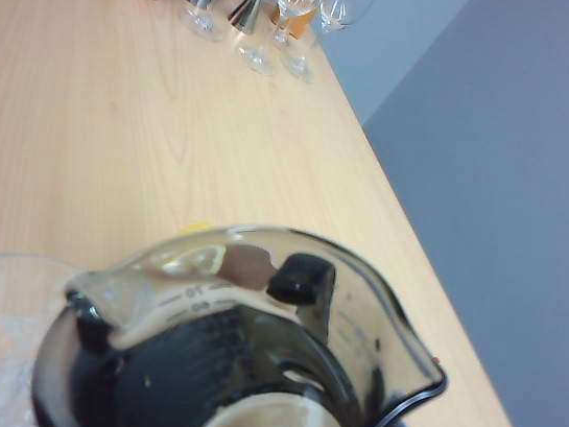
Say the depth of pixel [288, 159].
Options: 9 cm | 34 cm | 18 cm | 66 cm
66 cm
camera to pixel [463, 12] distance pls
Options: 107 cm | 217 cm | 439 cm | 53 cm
217 cm
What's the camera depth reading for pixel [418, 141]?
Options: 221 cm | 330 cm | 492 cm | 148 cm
221 cm
